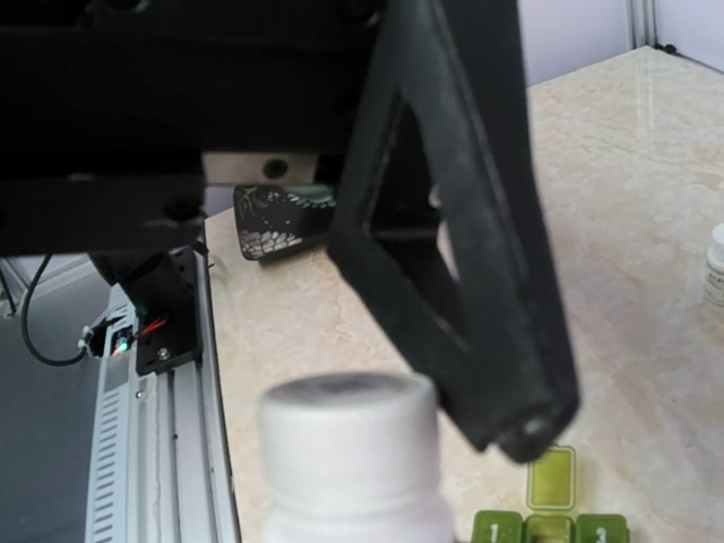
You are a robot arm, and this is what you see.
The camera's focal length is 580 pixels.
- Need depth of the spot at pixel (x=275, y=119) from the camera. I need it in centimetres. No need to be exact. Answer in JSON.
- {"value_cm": 11}
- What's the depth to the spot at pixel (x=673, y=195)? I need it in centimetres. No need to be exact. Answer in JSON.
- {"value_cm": 52}
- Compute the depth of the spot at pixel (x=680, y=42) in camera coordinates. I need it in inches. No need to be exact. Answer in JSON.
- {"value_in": 30}
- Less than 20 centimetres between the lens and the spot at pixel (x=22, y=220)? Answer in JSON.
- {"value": true}
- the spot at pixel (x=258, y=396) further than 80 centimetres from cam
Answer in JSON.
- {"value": false}
